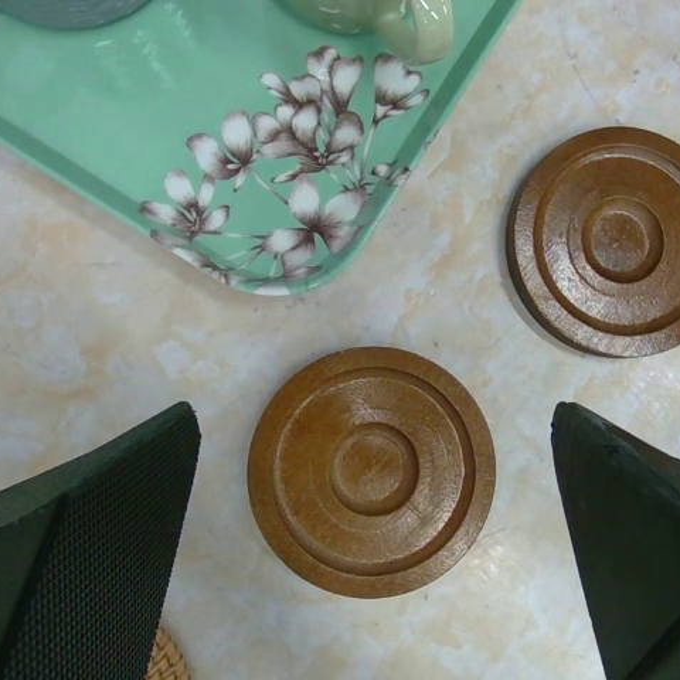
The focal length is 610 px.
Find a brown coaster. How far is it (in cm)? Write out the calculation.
Location: (370, 463)
Opposite edges: (371, 349), (371, 597)
Apparent size = 597 - 349 = 248 px
Actual size ≈ 10.7 cm
Depth = focal length · actual size / apparent size = 610 · 10.7 / 248 = 26.3 cm
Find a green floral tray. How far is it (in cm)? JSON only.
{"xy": [241, 126], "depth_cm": 27.9}
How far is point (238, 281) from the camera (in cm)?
26.2
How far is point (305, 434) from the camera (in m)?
0.268
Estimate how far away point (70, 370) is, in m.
0.270
